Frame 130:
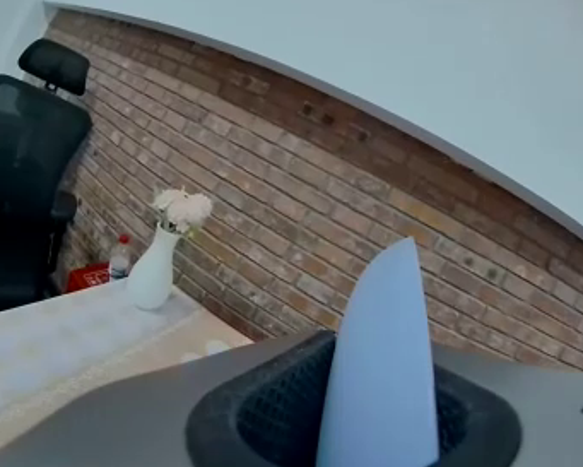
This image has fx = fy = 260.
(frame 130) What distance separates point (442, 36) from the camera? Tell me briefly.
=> Roughly 49.4 cm.
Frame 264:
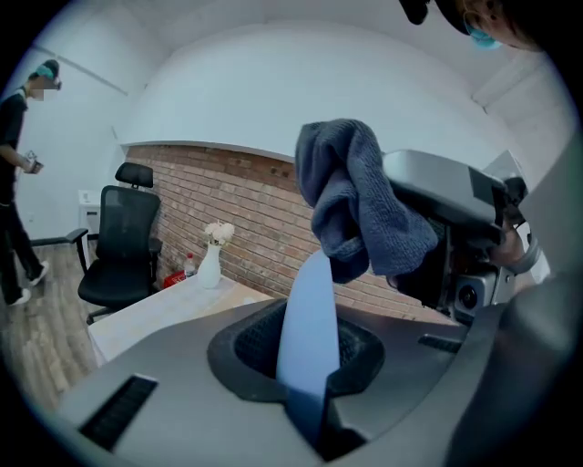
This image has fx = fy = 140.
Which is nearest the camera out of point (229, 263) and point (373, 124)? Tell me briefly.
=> Closer: point (373, 124)
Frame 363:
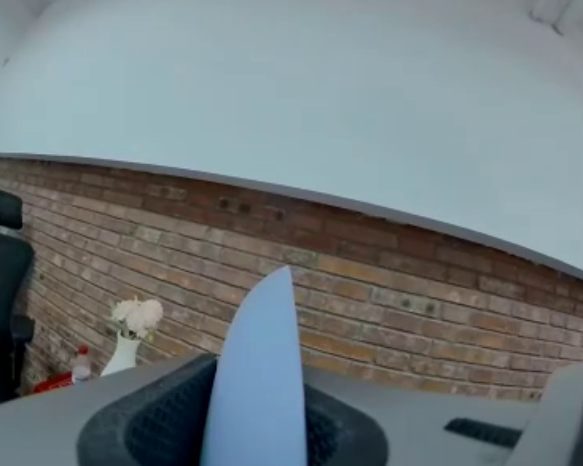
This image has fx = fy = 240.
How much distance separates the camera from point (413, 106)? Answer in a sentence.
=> I'd say 73.1 cm.
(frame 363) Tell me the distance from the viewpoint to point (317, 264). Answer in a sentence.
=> Its depth is about 78.3 cm.
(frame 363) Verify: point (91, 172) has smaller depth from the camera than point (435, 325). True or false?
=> False.
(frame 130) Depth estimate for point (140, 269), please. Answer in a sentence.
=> It's about 58.6 cm away.
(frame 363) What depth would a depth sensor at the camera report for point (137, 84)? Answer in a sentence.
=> I'd say 78.2 cm.
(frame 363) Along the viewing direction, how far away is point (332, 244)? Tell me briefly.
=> 79.7 cm.
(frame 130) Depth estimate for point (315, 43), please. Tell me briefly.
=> About 60.1 cm from the camera.
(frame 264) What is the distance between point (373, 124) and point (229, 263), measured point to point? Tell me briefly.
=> Looks like 117.2 cm.
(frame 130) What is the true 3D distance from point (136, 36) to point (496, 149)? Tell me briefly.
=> Roughly 155.8 cm in a straight line.
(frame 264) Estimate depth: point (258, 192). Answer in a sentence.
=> It's 80.2 cm away.
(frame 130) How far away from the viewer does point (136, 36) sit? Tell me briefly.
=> Roughly 99.0 cm from the viewpoint.
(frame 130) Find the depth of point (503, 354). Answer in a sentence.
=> It's 62.8 cm away.
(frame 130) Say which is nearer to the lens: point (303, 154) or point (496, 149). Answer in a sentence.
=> Point (496, 149) sits closer.
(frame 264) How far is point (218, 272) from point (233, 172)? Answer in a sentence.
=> I'd say 62.5 cm.
